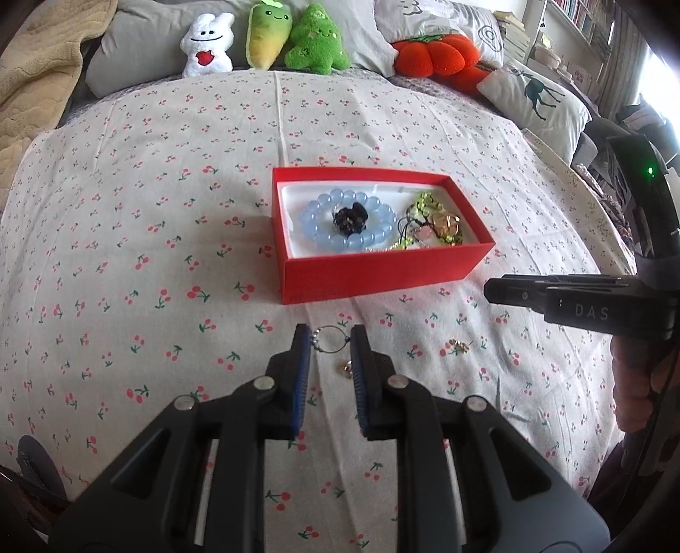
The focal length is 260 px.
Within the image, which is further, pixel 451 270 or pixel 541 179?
pixel 541 179

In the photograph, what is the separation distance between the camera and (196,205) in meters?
0.225

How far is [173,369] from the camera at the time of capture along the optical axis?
0.141 m

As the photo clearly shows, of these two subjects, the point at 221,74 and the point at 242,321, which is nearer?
the point at 242,321

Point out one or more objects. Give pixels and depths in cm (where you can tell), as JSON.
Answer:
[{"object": "small gold earring", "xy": [460, 346], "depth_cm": 19.0}, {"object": "thin wire ring", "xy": [332, 339]}]

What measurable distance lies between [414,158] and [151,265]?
34.3cm

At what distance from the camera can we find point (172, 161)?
250 millimetres

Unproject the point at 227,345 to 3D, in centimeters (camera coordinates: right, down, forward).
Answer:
(-6.6, 5.1, 15.8)

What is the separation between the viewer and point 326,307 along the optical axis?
192mm

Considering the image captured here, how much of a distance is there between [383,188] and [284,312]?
0.450 ft

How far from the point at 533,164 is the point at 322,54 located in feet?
1.776

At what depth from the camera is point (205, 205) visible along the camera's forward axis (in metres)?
0.226

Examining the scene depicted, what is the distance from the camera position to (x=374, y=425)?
2.53 inches

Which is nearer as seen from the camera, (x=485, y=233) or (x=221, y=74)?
(x=485, y=233)

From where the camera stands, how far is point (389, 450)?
0.136 metres

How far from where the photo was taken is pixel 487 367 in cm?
18.0

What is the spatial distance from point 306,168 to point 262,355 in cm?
14.4

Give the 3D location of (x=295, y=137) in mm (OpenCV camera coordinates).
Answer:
(-44, -172, 313)
